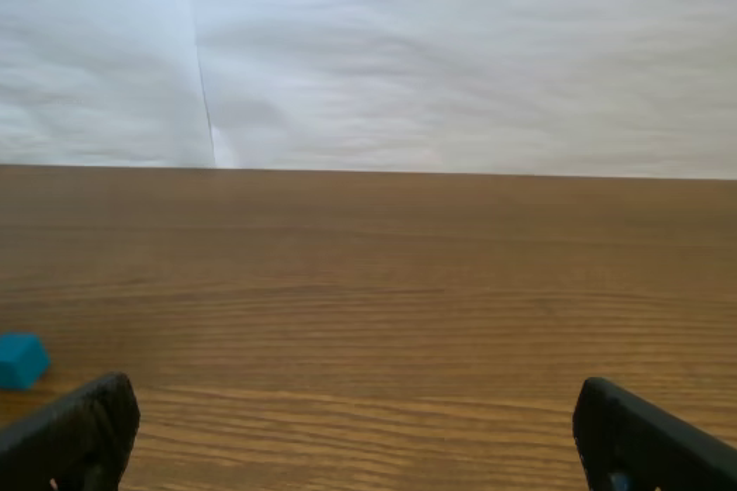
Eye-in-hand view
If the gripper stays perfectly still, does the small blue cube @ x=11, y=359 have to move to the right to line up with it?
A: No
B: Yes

B

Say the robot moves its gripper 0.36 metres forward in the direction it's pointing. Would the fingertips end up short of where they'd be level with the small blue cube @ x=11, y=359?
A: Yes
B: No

B

